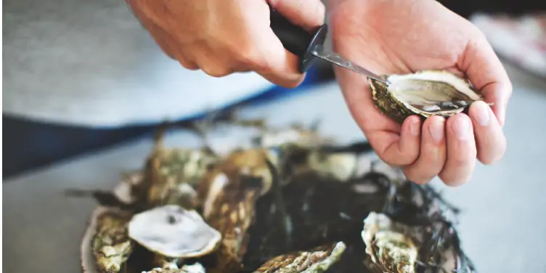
**Question:** how wide the oyster knife is (inches)?
**Answer:** 1.4 inches.

**Question:** What is the distance between the camera and the oyster knife (inches)?
**Answer:** 21.6 inches.

